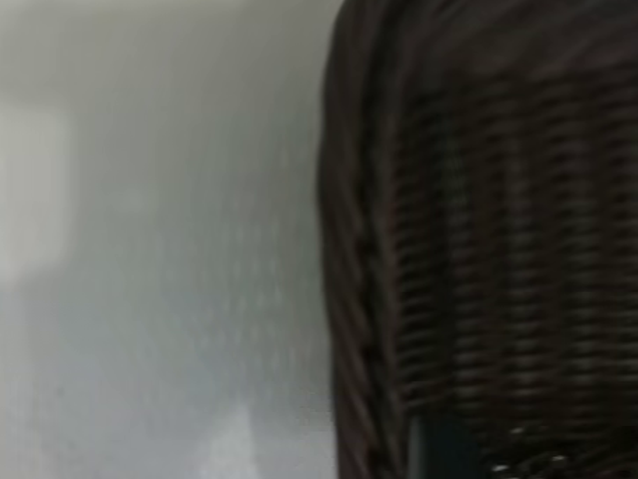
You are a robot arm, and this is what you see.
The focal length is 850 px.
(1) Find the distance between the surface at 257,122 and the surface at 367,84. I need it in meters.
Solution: roughly 0.098 m
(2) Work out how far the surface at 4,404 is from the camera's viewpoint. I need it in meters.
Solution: roughly 0.272 m
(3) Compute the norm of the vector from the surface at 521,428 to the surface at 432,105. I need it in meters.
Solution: roughly 0.115 m
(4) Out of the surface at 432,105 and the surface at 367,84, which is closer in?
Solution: the surface at 367,84
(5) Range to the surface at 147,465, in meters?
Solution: roughly 0.285 m
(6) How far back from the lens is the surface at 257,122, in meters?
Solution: roughly 0.280 m
